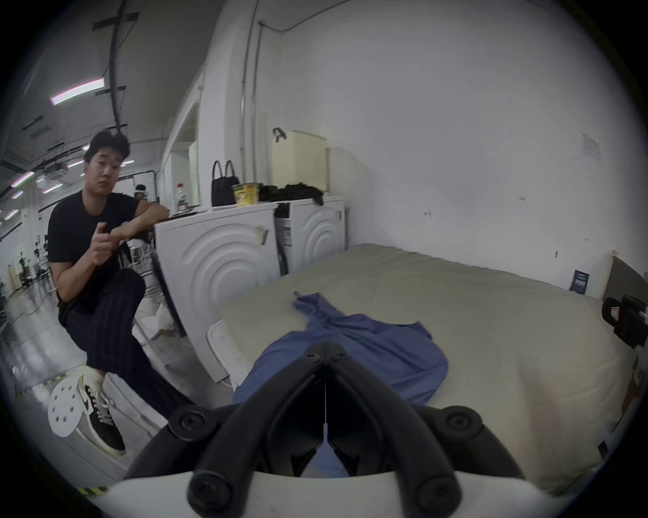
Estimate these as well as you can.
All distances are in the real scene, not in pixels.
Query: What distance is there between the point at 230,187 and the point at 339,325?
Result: around 97.1 centimetres
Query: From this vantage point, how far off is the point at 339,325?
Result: around 52.1 centimetres
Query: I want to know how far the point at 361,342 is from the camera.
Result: around 46.4 centimetres
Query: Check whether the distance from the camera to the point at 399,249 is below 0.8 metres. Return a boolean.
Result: false
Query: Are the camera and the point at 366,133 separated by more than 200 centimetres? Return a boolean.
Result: false
